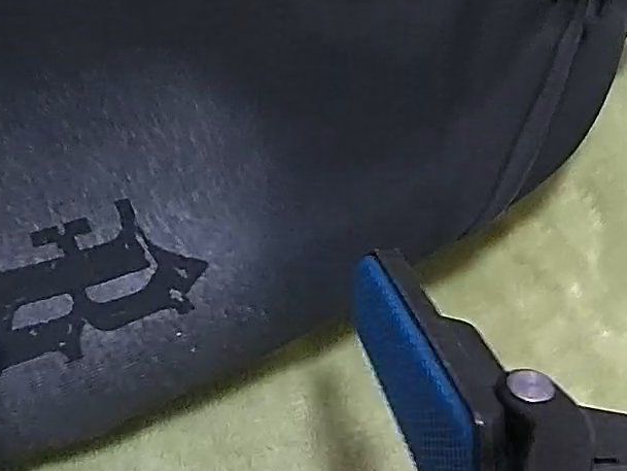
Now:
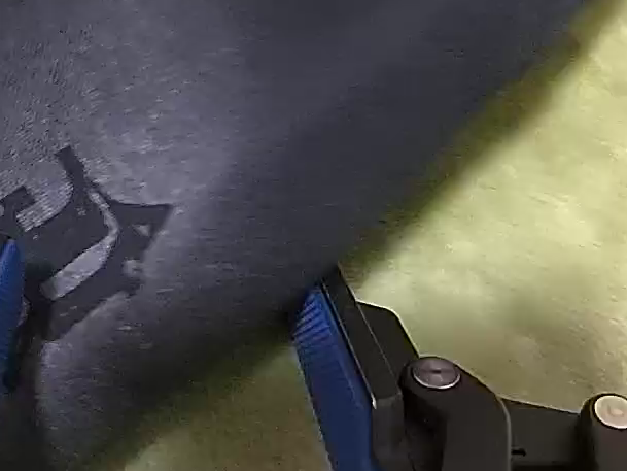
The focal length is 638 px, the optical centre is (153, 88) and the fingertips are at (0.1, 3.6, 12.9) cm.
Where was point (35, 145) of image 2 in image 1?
[102, 191]
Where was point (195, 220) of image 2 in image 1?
[235, 275]
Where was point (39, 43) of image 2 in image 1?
[126, 118]
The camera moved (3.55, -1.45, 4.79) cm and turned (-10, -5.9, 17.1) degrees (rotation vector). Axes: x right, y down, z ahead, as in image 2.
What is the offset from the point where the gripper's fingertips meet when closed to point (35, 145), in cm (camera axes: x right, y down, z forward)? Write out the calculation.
Match in image 1: (102, 191)
Lens distortion: small
Without the rotation = (102, 191) rotated by (10, 5.9, -17.1) degrees = (183, 81)
Disparity in x = 183 - 35 = 148 px
Pixels from centre = 183 - 153 = 30 px
Depth = (focal length * move right - pixels from centre * move ahead) / disparity = (638 * 3.55 - 30 * 4.79) / 148 = (2264.9 - 143.7) / 148 = 2121.2 / 148 = 14.3 cm
Right of the camera = (x - centre x) * depth / focal length = (35 - 153) * 14.3 / 638 = -2.6 cm
Down from the camera = (y - centre y) * depth / focal length = (145 - 88) * 14.3 / 638 = 1.3 cm
Offset = (right, down, depth) - fingertips = (-2.6, 1.3, 14.3) - (0.1, 3.6, 12.9) = (-2.7, -2.3, 1.4) cm
Between the fingers? no
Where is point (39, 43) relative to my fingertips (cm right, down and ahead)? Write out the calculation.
Match in image 1: (126, 118)
Lens distortion: small
Without the rotation = (126, 118) rotated by (10, 5.9, -17.1) degrees = (184, 5)
Disparity in x = 184 - 39 = 145 px
Pixels from centre = 184 - 153 = 31 px
Depth = (focal length * move right - pixels from centre * move ahead) / disparity = (638 * 3.55 - 31 * 4.79) / 145 = (2264.9 - 148.49) / 145 = 2116.41 / 145 = 14.6 cm
Right of the camera = (x - centre x) * depth / focal length = (39 - 153) * 14.6 / 638 = -2.6 cm
Down from the camera = (y - centre y) * depth / focal length = (43 - 88) * 14.6 / 638 = -1.0 cm
Offset = (right, down, depth) - fingertips = (-2.6, -1.0, 14.6) - (0.1, 3.6, 12.9) = (-2.7, -4.6, 1.7) cm
Between the fingers? no
